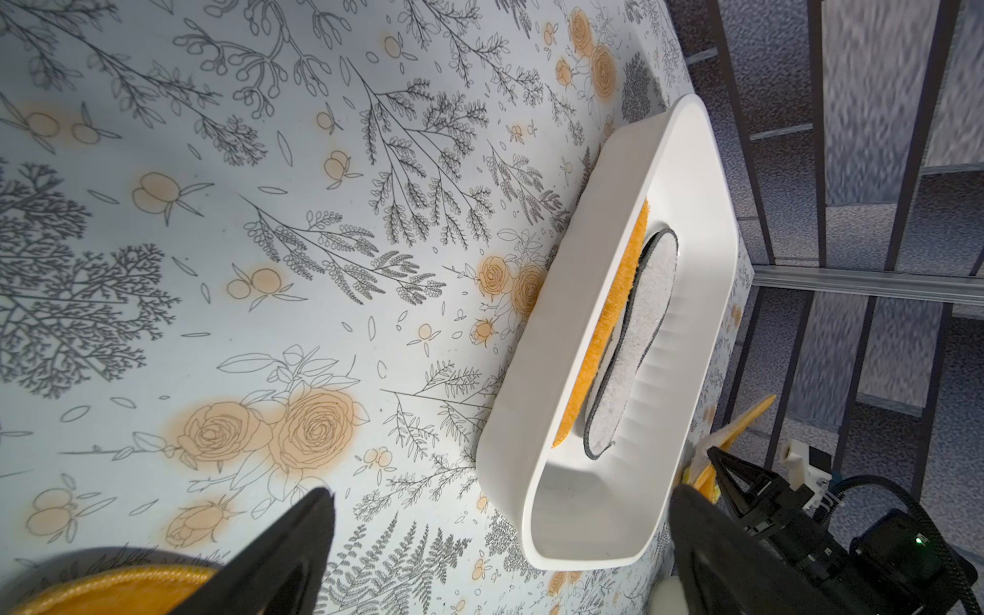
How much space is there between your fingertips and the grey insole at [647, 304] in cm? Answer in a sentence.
From the fingertips, the distance to the grey insole comes to 33.4 cm.
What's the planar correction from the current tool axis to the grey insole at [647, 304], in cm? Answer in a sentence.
To center the grey insole at [647, 304] on the tool axis, the gripper moves 16.6 cm to the right and 8.2 cm down.
